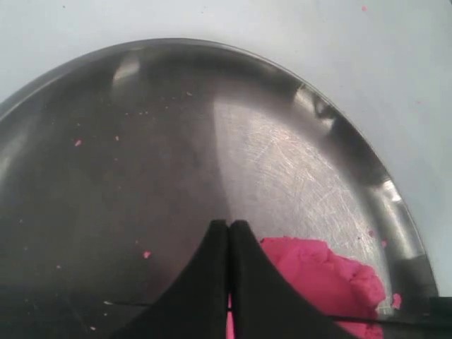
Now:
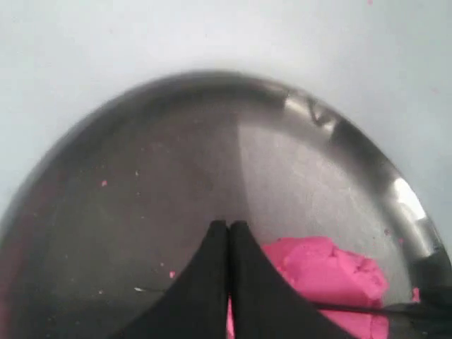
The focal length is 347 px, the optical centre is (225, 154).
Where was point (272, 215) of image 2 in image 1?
[261, 204]
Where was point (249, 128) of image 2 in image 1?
[245, 108]
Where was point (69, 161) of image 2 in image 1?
[38, 111]
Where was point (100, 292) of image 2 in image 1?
[60, 273]
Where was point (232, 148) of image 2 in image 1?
[225, 127]
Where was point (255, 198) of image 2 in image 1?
[244, 185]
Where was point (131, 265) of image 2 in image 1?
[100, 245]
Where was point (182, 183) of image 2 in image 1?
[168, 158]
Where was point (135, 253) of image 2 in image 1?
[107, 231]
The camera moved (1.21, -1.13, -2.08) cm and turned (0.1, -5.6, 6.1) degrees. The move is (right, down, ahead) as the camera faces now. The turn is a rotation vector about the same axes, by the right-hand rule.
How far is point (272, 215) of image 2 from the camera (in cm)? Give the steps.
In image 1: (261, 204)
Lens distortion: small
Without the rotation = (261, 204) rotated by (-0.1, 5.6, -6.1) degrees = (301, 199)
Shift in x = 301 - 272 = 29 px
Pixels from centre = 301 - 225 = 76 px
Depth = (focal length * move right - pixels from centre * move ahead) / shift = (347 * 1.21 - 76 * (-2.08)) / 29 = (419.87 - (-158.08)) / 29 = 577.95 / 29 = 19.9 cm
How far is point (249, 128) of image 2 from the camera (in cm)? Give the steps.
In image 1: (245, 108)
Lens distortion: small
Without the rotation = (245, 108) rotated by (-0.1, 5.6, -6.1) degrees = (274, 104)
Shift in x = 274 - 249 = 25 px
Pixels from centre = 274 - 225 = 49 px
Depth = (focal length * move right - pixels from centre * move ahead) / shift = (347 * 1.21 - 49 * (-2.08)) / 25 = (419.87 - (-101.92)) / 25 = 521.79 / 25 = 20.9 cm
